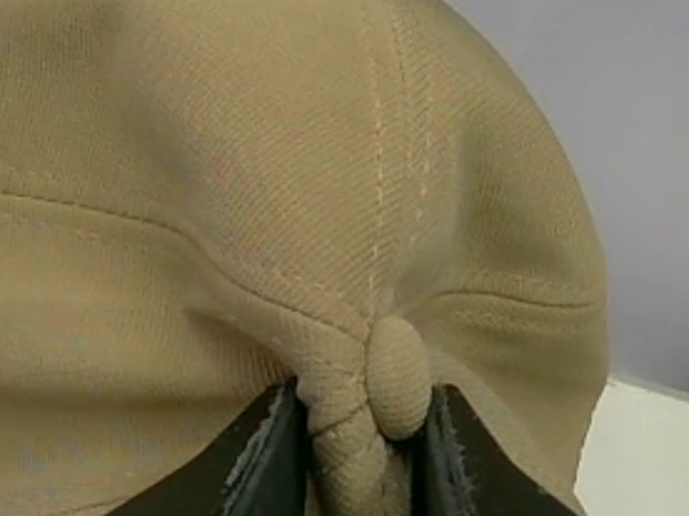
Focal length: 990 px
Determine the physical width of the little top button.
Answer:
About 0.4 inches across.
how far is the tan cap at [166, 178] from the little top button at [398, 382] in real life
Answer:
Just about 2.0 inches.
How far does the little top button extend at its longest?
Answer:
Roughly 0.8 inches.
